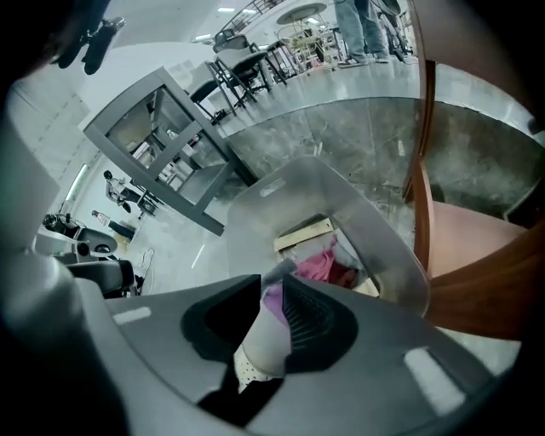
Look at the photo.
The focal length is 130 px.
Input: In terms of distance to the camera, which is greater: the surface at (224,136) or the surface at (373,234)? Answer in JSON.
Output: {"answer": "surface at (224,136)"}
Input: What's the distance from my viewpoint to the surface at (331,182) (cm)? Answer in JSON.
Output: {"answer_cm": 26.7}
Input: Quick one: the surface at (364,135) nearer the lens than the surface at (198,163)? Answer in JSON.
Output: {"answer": true}
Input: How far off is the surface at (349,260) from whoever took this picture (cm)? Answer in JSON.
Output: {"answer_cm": 32.4}
